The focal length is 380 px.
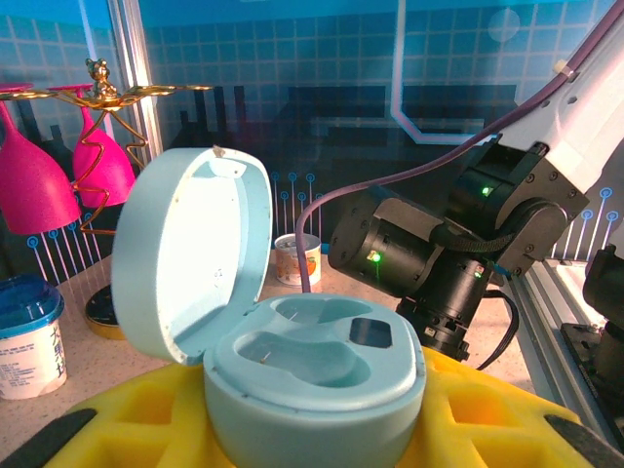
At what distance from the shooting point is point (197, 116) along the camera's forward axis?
0.754m

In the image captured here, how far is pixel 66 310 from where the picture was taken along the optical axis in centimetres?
55.8

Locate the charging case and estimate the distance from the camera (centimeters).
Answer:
[293, 362], 6.9 centimeters

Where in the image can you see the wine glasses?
(34, 186)

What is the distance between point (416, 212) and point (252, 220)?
0.184 meters

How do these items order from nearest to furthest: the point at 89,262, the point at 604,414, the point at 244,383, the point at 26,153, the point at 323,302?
1. the point at 244,383
2. the point at 323,302
3. the point at 604,414
4. the point at 26,153
5. the point at 89,262

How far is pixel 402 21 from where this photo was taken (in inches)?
23.63

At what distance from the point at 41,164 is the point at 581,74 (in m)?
0.554

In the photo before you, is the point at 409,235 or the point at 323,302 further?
the point at 409,235

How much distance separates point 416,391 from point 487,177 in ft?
0.850

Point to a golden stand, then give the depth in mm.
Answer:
[108,93], 444 mm

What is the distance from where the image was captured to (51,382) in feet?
1.333

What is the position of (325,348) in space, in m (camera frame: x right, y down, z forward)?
(0.003, 0.022, 0.072)

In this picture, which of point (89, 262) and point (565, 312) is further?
point (89, 262)

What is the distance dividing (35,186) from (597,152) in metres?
0.564

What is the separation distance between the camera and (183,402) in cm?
6.4

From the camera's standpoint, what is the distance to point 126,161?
0.579 meters

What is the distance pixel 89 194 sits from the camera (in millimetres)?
546

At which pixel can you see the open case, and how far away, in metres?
[312,374], 0.066 metres

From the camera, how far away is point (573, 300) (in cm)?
54.7

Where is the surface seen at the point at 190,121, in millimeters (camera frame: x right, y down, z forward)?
(-244, -226, 762)
